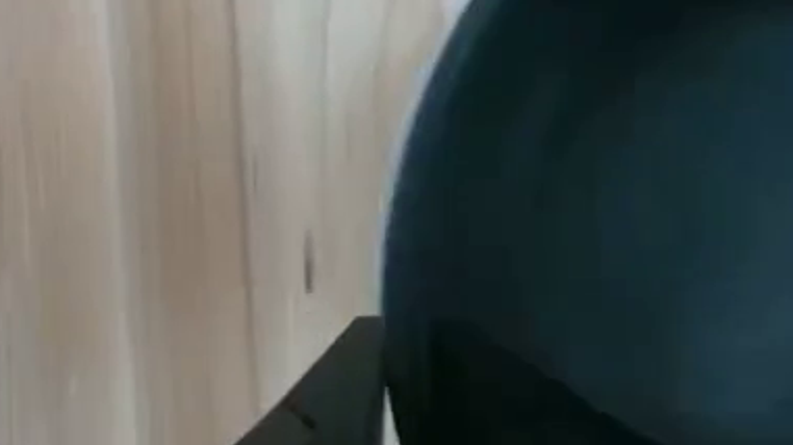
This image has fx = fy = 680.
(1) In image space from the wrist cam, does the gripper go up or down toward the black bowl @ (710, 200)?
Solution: Up, as the camera sees it.
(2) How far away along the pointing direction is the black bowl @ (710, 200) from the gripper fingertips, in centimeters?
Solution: 1.7 cm in the pointing direction.
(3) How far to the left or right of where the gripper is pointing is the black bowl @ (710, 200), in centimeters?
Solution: About 5.5 cm right.
